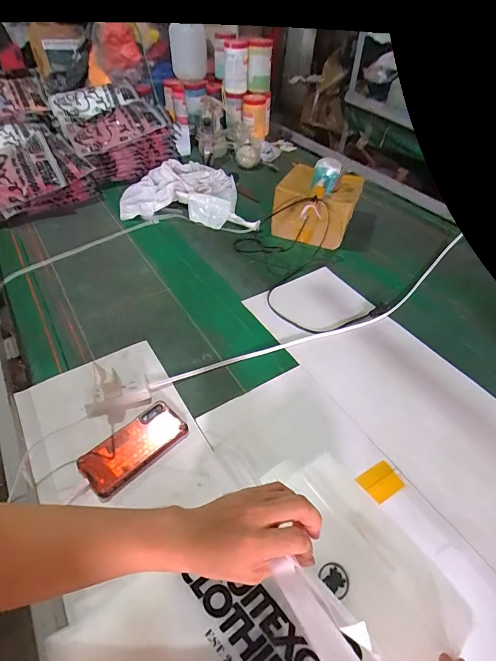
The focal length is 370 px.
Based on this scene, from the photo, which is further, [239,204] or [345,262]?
[239,204]

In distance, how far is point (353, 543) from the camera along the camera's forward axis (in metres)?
0.471

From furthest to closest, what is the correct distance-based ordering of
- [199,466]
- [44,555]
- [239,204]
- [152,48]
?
[152,48] > [239,204] > [199,466] > [44,555]

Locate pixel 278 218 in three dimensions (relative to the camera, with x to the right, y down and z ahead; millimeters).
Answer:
(84, -315, 1037)

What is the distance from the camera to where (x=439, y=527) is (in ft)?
1.724

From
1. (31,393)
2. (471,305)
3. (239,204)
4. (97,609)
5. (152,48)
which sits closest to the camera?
(97,609)

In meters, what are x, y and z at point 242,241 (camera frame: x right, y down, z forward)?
(-0.015, -0.250, 1.043)

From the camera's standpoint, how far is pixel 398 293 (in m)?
0.905

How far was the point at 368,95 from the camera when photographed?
183.0 centimetres

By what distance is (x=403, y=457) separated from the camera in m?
0.591

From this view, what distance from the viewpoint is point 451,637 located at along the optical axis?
0.361 m

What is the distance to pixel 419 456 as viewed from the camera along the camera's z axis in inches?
23.33

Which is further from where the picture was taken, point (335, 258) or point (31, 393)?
point (335, 258)

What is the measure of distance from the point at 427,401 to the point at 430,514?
0.199 meters

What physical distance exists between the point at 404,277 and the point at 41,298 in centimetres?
87.8

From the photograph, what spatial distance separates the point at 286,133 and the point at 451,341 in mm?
1221

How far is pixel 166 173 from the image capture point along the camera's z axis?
47.43 inches

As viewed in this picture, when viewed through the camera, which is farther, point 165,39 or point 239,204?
point 165,39

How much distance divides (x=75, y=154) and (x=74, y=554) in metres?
1.243

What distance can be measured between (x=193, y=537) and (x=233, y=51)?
5.464 ft

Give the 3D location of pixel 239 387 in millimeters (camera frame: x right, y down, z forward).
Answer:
(-15, 106, 693)

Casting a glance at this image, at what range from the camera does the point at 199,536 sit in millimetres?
335

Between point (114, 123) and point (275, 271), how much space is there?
0.763 meters
